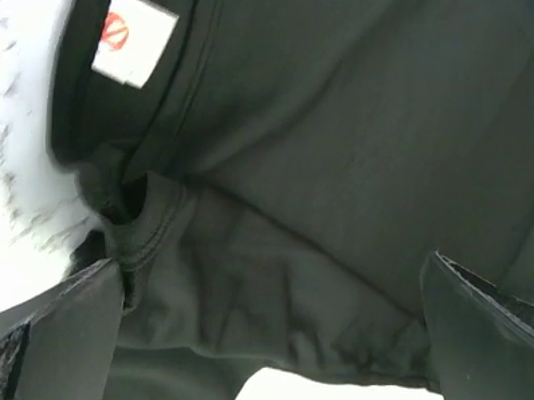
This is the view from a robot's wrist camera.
what sideways move puts the gripper in line with the black t-shirt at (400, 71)? [centimeters] Round it. Digits only. Use signs: + is right.
8

would 7.4 centimeters of forward travel leave the gripper short of the black t-shirt
Yes.

